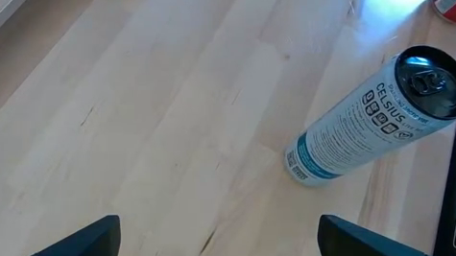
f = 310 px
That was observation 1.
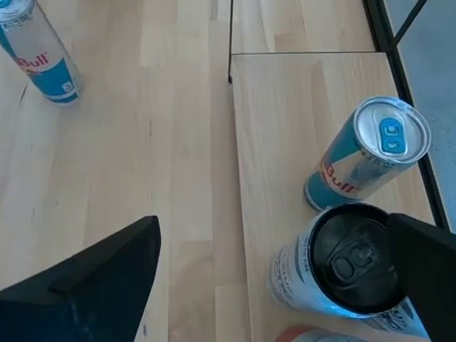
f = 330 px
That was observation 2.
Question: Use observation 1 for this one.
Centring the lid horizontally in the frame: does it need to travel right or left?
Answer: left

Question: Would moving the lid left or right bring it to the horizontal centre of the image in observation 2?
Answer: left

